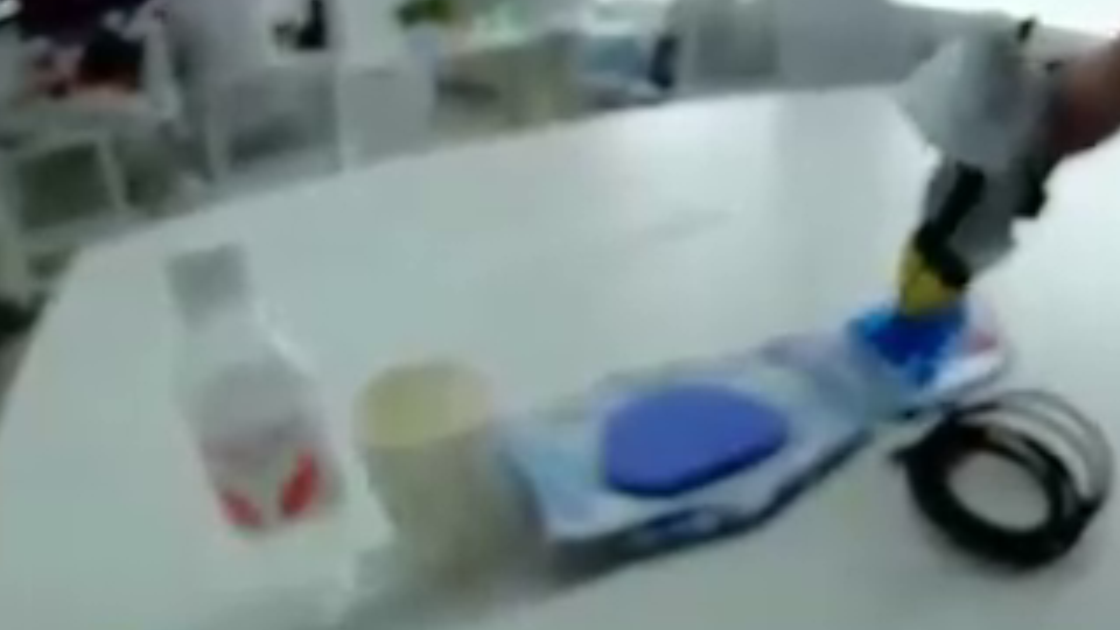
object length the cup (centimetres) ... 10
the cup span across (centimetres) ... 6
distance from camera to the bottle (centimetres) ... 25
